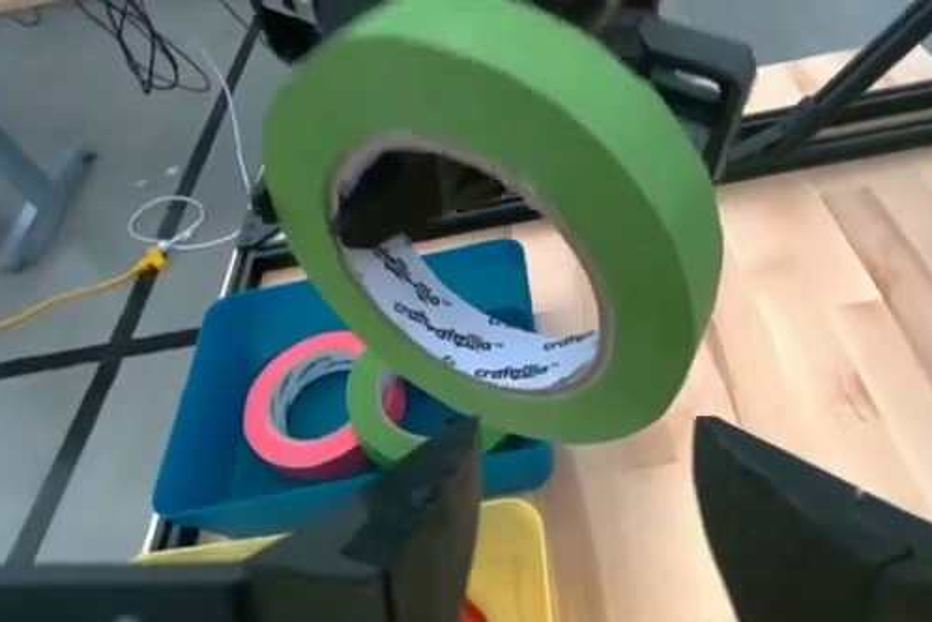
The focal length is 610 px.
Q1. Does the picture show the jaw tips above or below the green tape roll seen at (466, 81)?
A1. Below.

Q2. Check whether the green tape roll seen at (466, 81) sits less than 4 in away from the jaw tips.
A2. Yes.

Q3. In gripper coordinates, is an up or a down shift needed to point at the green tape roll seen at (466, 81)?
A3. Up.

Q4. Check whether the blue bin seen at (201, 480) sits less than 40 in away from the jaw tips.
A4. Yes.

